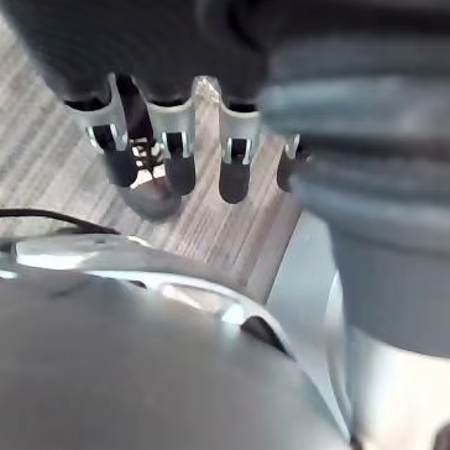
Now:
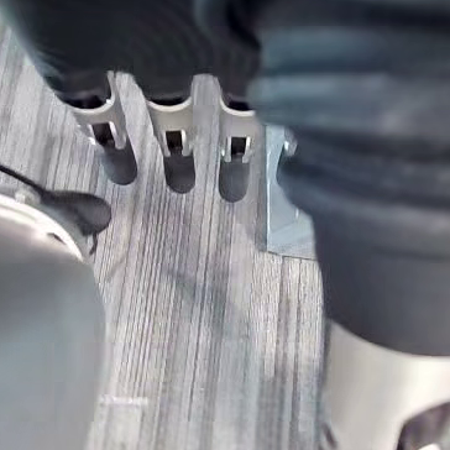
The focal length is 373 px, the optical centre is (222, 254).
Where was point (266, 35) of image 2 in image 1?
on the gripper
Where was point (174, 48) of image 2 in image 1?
on the gripper
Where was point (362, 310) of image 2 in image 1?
on the gripper
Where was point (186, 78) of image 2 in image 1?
on the gripper
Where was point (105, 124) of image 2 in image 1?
on the gripper
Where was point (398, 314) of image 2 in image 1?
on the gripper
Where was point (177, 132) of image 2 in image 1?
on the gripper
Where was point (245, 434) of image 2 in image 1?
out of view
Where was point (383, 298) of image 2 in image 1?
on the gripper
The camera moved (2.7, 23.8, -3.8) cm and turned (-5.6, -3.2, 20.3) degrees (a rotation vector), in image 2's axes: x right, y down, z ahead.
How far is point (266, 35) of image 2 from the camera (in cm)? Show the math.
In image 1: it moves with the camera, so can't triangulate
Estimated depth: about 6.0 cm
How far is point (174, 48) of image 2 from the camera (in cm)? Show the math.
In image 1: it moves with the camera, so can't triangulate
Estimated depth: about 7.4 cm
